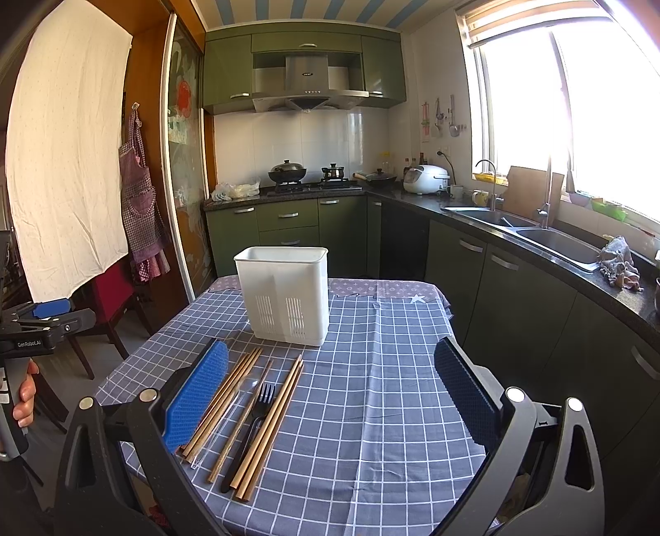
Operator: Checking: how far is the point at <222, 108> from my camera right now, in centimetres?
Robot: 172.3
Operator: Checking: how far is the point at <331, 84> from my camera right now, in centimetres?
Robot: 196.9
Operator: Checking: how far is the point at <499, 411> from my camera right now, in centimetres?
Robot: 5.7
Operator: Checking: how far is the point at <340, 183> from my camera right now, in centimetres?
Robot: 208.9
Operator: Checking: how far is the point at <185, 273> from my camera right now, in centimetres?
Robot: 132.0
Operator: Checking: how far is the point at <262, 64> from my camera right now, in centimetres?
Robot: 168.1
